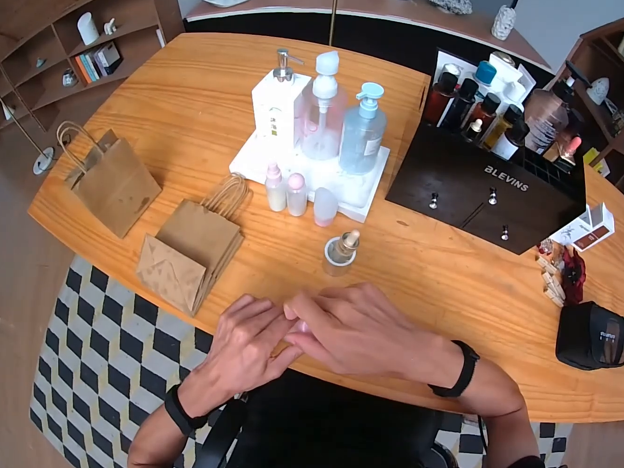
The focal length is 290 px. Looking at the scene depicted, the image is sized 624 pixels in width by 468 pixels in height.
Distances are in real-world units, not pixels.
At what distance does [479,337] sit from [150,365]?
1214 mm

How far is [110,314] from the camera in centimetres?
108.8

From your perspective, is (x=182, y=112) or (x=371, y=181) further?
(x=182, y=112)

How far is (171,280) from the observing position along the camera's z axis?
0.39 metres

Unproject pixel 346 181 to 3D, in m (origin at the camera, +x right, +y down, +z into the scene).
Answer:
(0.059, -0.090, 0.485)

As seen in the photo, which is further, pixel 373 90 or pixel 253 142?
pixel 253 142

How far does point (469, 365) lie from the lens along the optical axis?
25.7 cm

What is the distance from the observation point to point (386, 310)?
25.6cm

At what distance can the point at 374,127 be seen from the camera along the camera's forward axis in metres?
0.42

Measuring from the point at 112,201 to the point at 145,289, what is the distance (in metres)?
0.16

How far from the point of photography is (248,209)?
47.8 centimetres

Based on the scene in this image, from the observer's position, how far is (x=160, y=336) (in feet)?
3.48

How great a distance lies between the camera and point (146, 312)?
3.622ft

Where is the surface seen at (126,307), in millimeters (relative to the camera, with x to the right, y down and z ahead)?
(-870, 333, 1100)

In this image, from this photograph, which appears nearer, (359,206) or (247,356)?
(247,356)

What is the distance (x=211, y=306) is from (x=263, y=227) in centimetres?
15.2

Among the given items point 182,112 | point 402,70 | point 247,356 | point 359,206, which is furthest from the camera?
point 402,70

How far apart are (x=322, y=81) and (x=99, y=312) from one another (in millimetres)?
1402

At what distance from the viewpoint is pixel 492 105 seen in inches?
11.94

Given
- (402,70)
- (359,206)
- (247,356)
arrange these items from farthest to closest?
(402,70) → (359,206) → (247,356)

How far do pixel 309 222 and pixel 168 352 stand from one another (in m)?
0.98

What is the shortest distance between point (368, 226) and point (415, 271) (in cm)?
10.8

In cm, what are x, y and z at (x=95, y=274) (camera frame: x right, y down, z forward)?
(-108.6, 18.9, 112.0)
